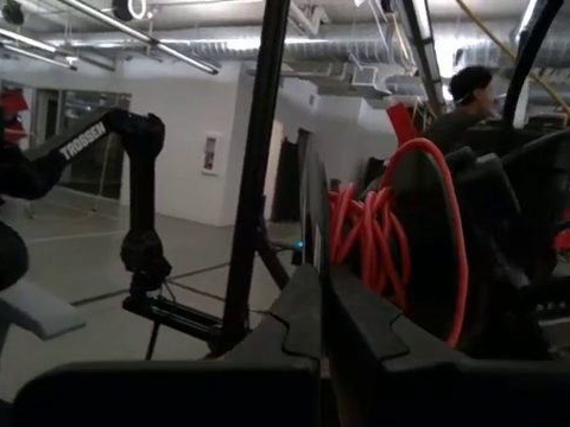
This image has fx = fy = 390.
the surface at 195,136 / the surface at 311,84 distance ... 186 centimeters
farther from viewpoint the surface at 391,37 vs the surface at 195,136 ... the surface at 195,136
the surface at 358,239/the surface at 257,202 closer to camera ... the surface at 358,239
